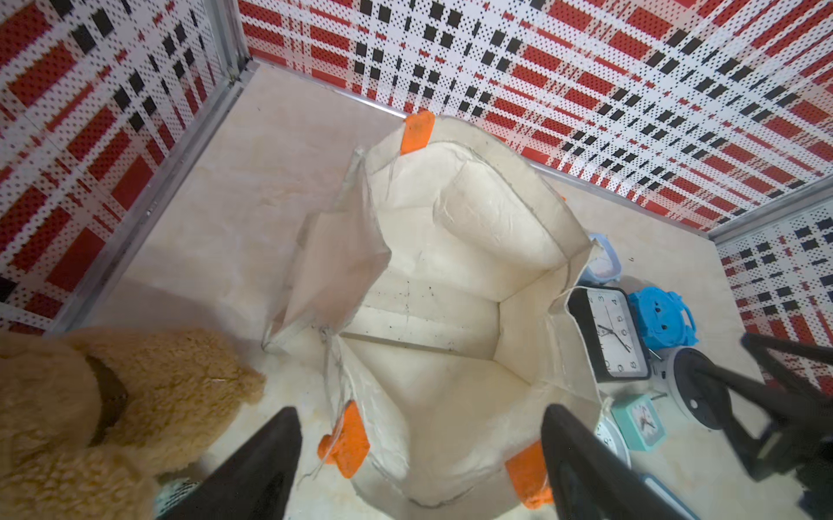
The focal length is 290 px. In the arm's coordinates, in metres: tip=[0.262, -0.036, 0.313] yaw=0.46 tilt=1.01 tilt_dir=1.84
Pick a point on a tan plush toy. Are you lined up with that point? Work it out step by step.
Tan plush toy: pixel (90, 405)
Where the gripper would land if lowered straight down: (366, 426)
Offset right in the picture ≈ -0.179 m
Offset up in the picture ≈ 0.012 m
Picture right, in the arm's axes = (cos(yaw), sin(yaw)) = (cos(0.46), sin(0.46)) = (0.896, 0.444)
Picture up, in the arm's axes = (-sin(yaw), cos(yaw)) = (-0.444, 0.896)
Move = offset right * picture right + offset up * picture up = -0.179 * (0.896, 0.444) + 0.012 * (-0.444, 0.896) = (-0.166, -0.069) m
New position = tip + move = (0.262, -0.036) + (-0.166, -0.069) = (0.096, -0.105) m
Length of the move = sqrt((-0.166)^2 + (-0.069)^2) = 0.180 m
Lined up (within 0.02 m)? 0.180 >= 0.02, so no
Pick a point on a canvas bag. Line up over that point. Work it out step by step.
Canvas bag: pixel (450, 270)
Where the gripper would land if lowered straight down: (366, 426)
Offset right in the picture ≈ 0.126 m
Offset up in the picture ≈ 0.193 m
Picture right, in the arm's axes = (cos(yaw), sin(yaw)) = (cos(0.46), sin(0.46)) = (0.896, 0.444)
Picture up, in the arm's axes = (-sin(yaw), cos(yaw)) = (-0.444, 0.896)
Move = offset right * picture right + offset up * picture up = 0.126 * (0.896, 0.444) + 0.193 * (-0.444, 0.896) = (0.027, 0.229) m
New position = tip + move = (0.262, -0.036) + (0.027, 0.229) = (0.289, 0.193) m
Length of the move = sqrt(0.027^2 + 0.229^2) = 0.231 m
Lined up to begin with (within 0.02 m)? 0.231 >= 0.02, so no
